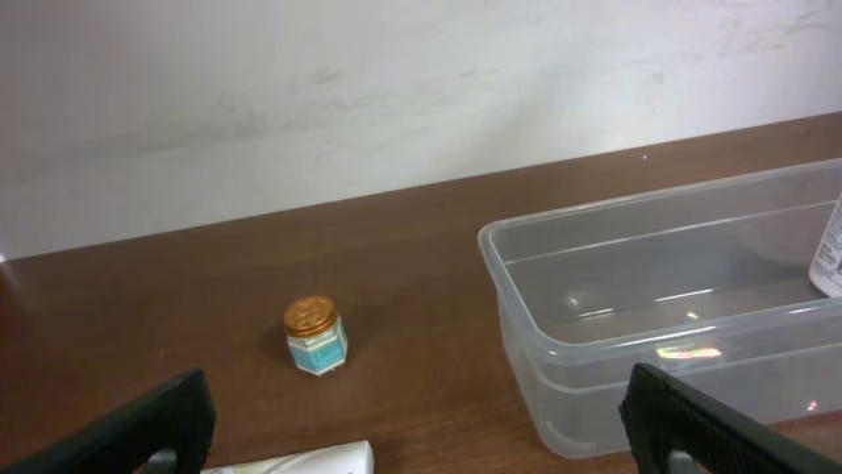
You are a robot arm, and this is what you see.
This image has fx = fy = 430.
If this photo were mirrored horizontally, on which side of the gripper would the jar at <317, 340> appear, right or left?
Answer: right
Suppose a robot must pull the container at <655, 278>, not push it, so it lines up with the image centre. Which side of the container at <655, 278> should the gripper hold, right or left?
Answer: left
